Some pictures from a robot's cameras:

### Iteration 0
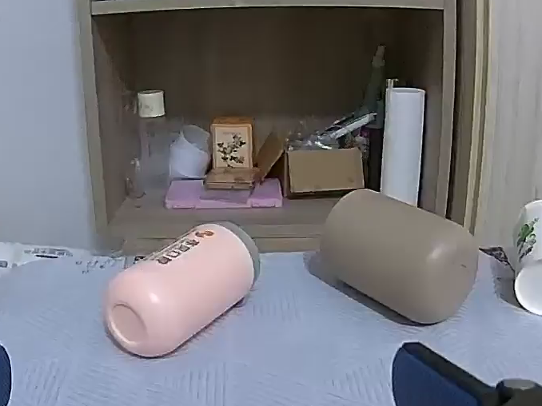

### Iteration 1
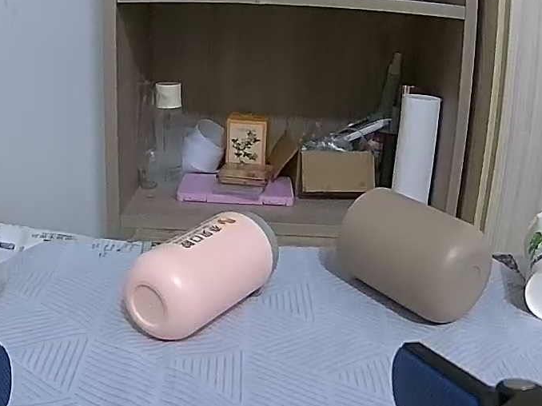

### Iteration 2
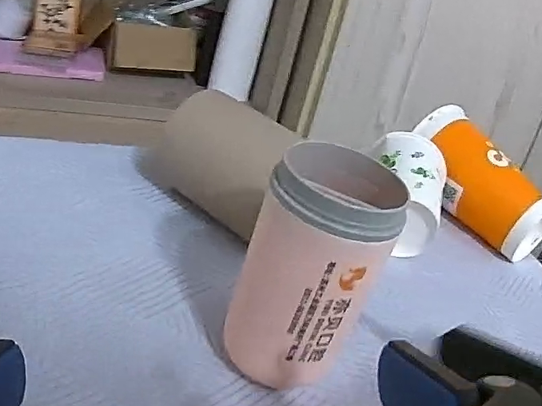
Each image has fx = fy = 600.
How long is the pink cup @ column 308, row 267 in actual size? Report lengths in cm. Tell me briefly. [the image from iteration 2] Approximately 12.0cm.
